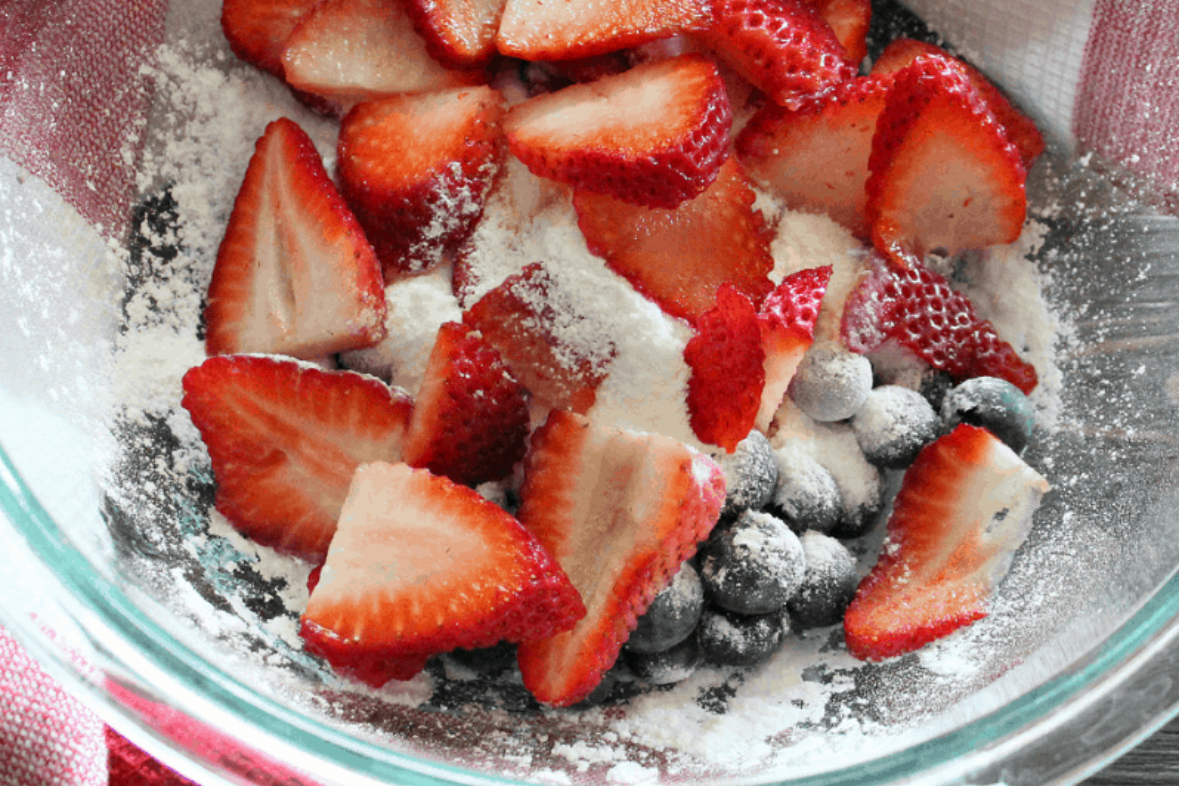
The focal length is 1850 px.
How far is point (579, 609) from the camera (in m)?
0.267
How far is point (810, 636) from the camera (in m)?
0.286
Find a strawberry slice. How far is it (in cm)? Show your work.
Location: (607, 538)
Edges: (560, 704), (637, 435)
Apparent size = √((637 - 560)² + (704 - 435)²) = 280 px
Real size ≈ 4.1 cm
Depth = focal length × real size / apparent size = 1850 × 4.1 / 280 = 27.1 cm
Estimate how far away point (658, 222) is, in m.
0.297
